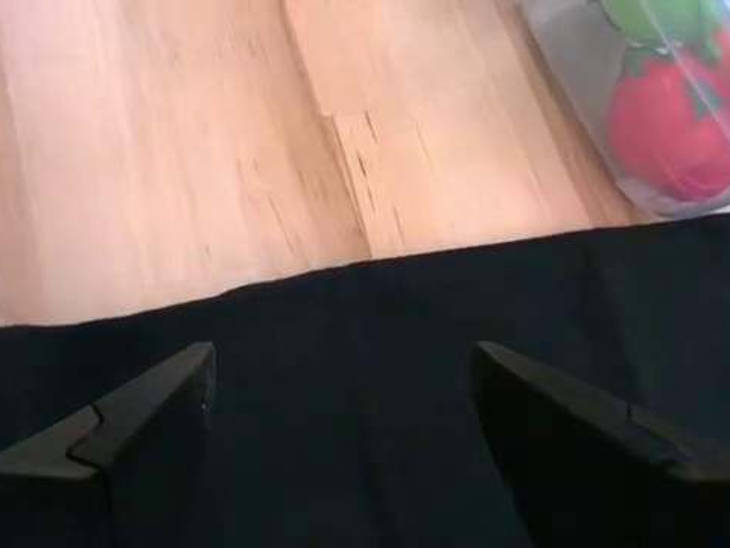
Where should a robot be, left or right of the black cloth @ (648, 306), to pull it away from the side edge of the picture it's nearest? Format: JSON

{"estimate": "left"}

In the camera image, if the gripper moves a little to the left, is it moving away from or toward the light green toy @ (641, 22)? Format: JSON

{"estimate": "away from"}

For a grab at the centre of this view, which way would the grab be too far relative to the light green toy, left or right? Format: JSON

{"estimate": "left"}

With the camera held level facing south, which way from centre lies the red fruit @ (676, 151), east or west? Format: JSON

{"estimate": "west"}

